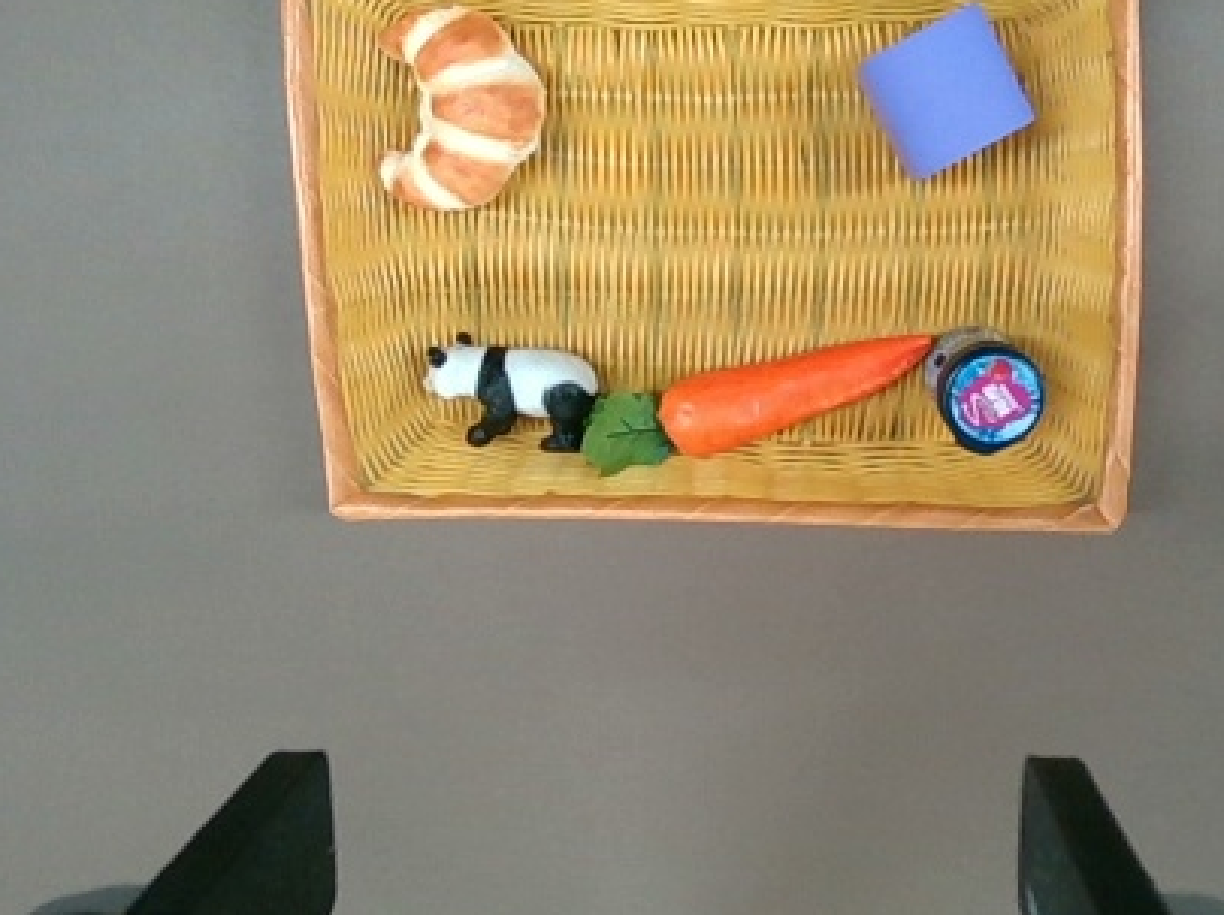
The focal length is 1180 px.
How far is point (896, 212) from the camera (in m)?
0.605
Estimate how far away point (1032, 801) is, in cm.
14.4
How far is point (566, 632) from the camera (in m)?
0.657
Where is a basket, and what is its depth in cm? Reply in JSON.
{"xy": [717, 212], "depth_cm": 61.1}
